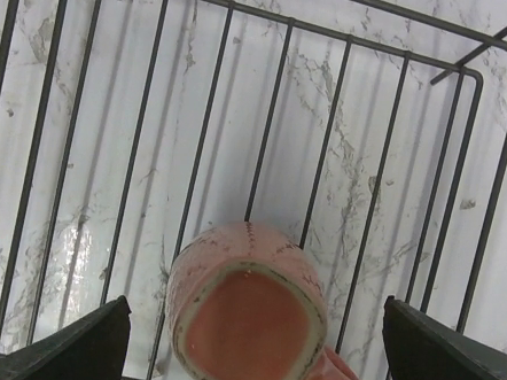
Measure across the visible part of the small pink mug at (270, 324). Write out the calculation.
True size ≈ 4.9 cm
Opposite edges: (180, 362), (325, 302)
Size in pixels = √((325 − 180)² + (362 − 302)²) = 157 px
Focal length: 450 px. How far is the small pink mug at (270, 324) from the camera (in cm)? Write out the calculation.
Distance = focal length × true size ÷ size in pixels = 450 × 4.9 ÷ 157 = 14.0 cm
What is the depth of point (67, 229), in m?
0.235
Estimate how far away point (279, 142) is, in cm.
24.3
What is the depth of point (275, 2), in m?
0.237
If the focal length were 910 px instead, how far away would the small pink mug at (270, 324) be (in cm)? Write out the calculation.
Distance = focal length × true size ÷ size in pixels = 910 × 4.9 ÷ 157 = 28.4 cm
